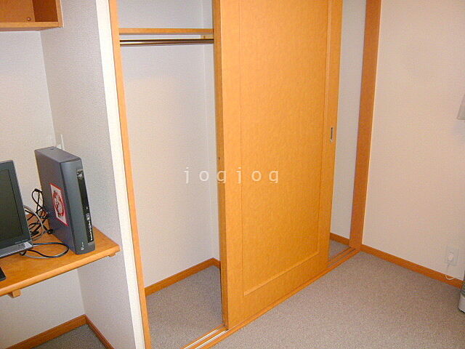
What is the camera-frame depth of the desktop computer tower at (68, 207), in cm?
150.3
